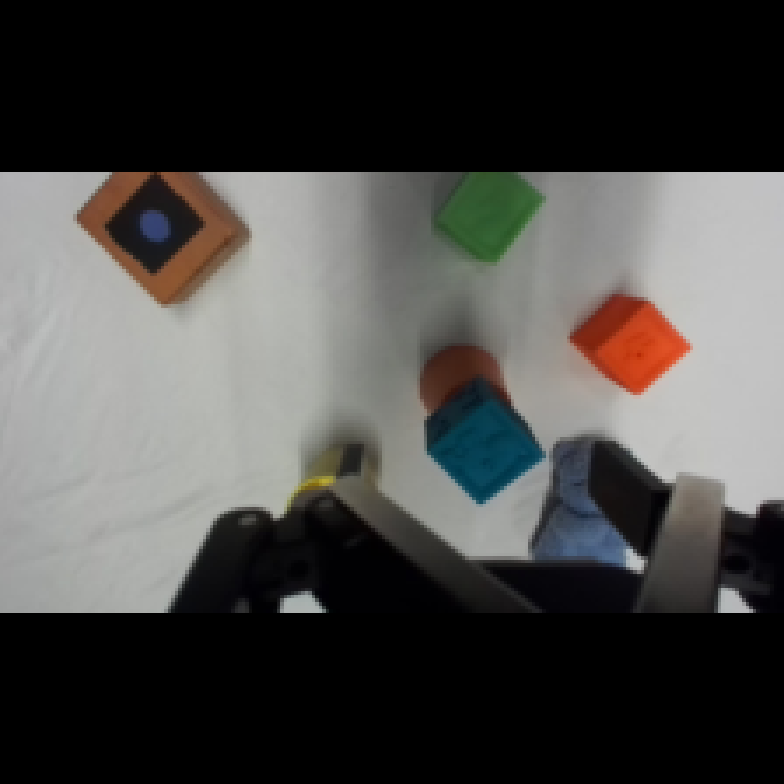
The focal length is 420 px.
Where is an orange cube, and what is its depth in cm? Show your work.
Position in the image: (628, 344)
Edges: (597, 308), (661, 373)
Size in the image = sqrt((661 - 597)^2 + (373 - 308)^2) = 91 px
Actual size ≈ 7.4 cm
Depth = focal length * actual size / size in the image = 420 * 7.4 / 91 = 34.2 cm
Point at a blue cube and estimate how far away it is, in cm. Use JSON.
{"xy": [484, 442], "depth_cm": 26.3}
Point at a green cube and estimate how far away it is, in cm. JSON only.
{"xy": [488, 215], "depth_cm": 29.8}
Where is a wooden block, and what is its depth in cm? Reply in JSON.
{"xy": [162, 232], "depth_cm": 31.8}
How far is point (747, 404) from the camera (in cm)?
39.7
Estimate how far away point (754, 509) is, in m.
0.430
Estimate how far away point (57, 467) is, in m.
0.415
